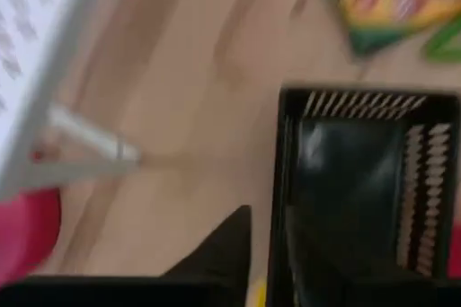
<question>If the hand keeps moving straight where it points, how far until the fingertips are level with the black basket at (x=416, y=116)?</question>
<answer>Around 0.108 m forward.</answer>
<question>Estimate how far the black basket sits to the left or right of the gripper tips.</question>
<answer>Estimate: 0.112 m to the right.</answer>
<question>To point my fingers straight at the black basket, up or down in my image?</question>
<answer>Up in the wrist-cam view.</answer>
